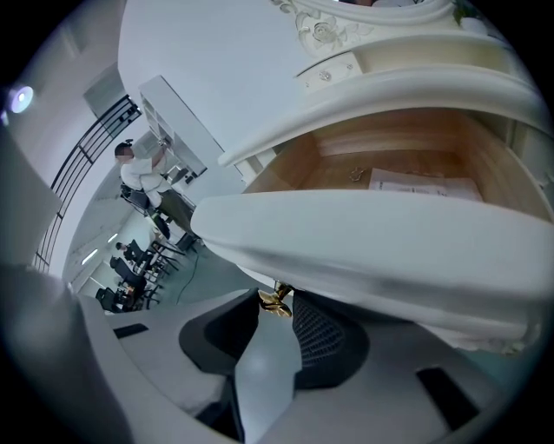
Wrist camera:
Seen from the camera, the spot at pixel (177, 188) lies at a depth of 80.6 inches.
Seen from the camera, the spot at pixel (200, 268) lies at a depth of 59.9 inches.
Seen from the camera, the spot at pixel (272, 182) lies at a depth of 8.7 inches.
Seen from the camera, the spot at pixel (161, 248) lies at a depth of 70.5 inches.
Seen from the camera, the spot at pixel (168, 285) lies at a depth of 69.2 inches.
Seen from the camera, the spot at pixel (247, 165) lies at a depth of 10.8 inches.
